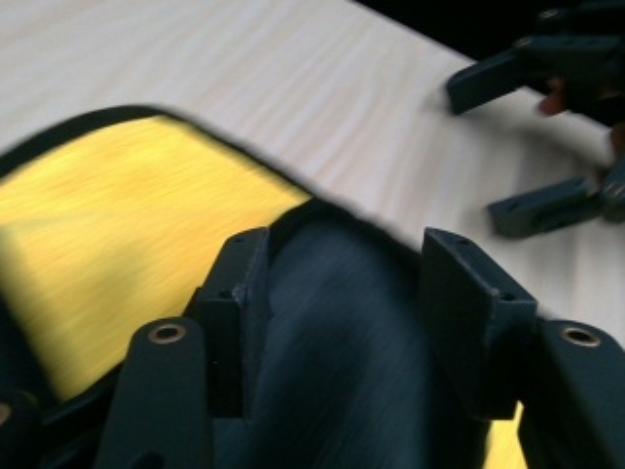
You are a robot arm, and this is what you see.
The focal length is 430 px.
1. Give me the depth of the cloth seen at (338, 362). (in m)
0.14 m
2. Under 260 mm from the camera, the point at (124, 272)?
yep
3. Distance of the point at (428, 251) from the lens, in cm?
11 cm
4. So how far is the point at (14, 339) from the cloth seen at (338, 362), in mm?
96 mm
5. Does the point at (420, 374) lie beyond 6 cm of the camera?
yep
